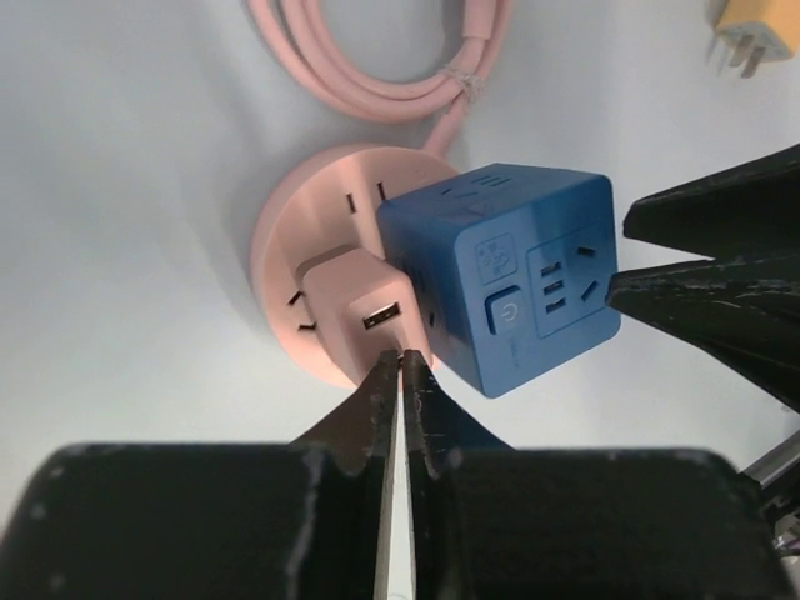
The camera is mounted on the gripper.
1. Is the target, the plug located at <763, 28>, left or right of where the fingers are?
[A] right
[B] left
A
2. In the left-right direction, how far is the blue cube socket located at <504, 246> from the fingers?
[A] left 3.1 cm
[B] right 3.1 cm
B
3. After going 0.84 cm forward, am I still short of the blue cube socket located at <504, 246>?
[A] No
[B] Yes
B
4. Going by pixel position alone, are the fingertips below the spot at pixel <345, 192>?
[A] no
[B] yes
B
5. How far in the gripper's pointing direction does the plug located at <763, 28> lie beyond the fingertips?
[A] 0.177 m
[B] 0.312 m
A
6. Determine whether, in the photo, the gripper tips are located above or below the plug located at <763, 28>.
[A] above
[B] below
B
